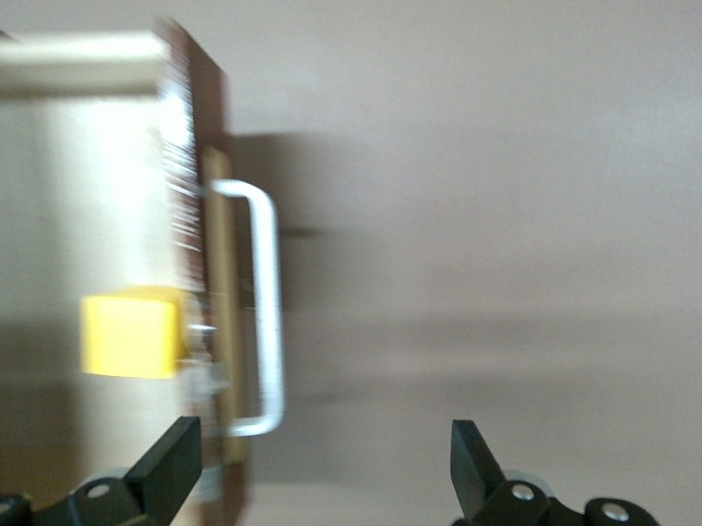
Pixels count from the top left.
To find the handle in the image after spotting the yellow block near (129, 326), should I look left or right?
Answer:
right
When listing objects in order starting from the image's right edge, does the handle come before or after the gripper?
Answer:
after
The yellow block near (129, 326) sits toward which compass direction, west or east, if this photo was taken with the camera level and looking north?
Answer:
west
